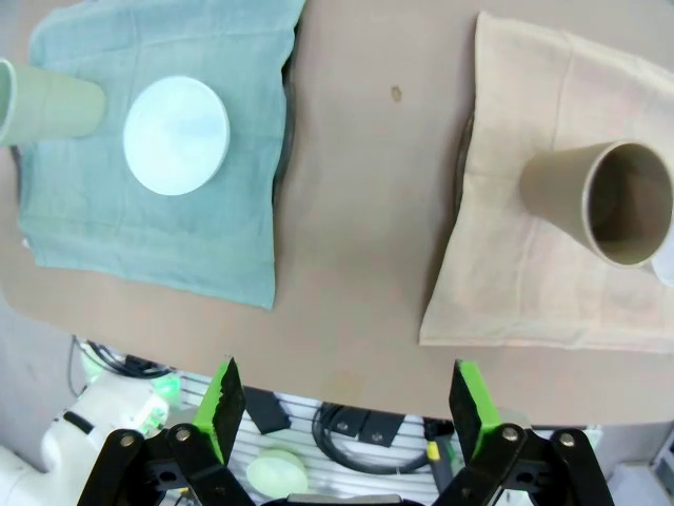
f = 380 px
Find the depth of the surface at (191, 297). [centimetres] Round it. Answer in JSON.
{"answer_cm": 43}
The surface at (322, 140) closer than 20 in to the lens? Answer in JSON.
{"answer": true}
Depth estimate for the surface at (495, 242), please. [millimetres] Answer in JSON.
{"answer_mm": 365}
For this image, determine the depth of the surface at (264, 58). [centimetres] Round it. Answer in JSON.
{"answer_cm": 35}
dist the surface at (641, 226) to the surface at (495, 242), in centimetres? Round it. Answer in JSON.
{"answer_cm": 16}
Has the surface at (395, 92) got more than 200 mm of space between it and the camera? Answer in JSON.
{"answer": true}
